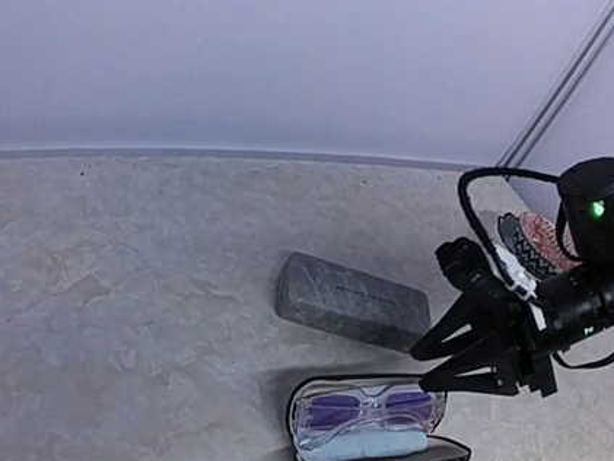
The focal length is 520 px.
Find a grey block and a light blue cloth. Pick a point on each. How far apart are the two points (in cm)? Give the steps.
Grey block: at (325, 296), depth ≈ 49.6 cm
Light blue cloth: at (355, 444), depth ≈ 41.8 cm
Difference in the image plane ≈ 12.3 cm
Depth difference = 49.6 − 41.8 = 7.8 cm
Distance = √(difference in the image plane² + depth difference²) = √(12.3² + 7.8²) = 14.6 cm
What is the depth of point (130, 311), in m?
0.440
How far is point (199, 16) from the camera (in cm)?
51.5
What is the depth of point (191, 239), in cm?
52.8
